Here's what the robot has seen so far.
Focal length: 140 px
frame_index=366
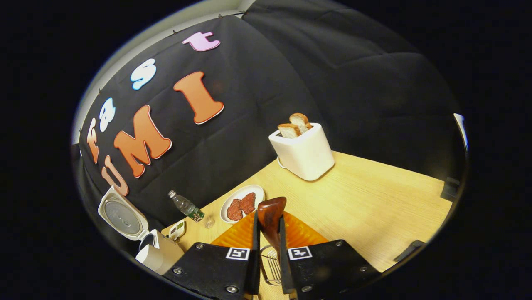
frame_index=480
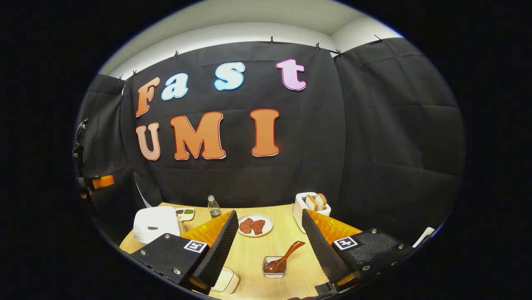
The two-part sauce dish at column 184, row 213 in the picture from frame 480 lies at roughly 25.6 in from the camera.
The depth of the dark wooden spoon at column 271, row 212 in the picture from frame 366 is 4.2 in.
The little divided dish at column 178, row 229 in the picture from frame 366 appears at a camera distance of 18.5 in.
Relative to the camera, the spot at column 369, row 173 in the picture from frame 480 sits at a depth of 23.9 in.
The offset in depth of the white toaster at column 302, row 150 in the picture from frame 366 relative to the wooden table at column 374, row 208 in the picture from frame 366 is 5.5 in.
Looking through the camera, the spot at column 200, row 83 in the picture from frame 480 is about 25.4 in away.
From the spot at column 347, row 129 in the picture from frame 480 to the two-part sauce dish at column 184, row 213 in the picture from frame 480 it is 48.9 in.
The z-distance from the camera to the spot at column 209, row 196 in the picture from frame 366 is 25.5 in.
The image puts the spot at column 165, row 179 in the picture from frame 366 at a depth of 21.4 in.
